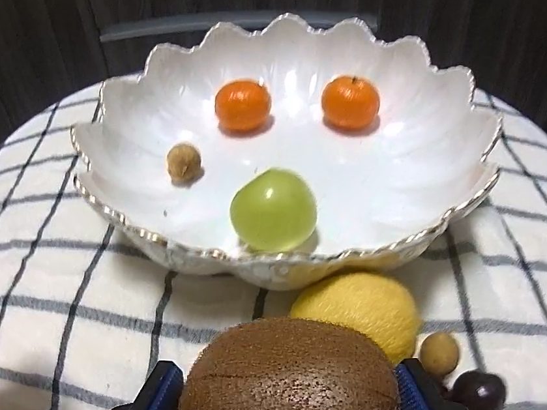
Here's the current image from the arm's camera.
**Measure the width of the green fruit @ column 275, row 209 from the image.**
Something like 4.6 cm.

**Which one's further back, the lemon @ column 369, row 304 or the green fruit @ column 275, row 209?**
The green fruit is more distant.

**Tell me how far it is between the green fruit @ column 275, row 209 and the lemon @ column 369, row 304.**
About 7.6 cm, straight-line.

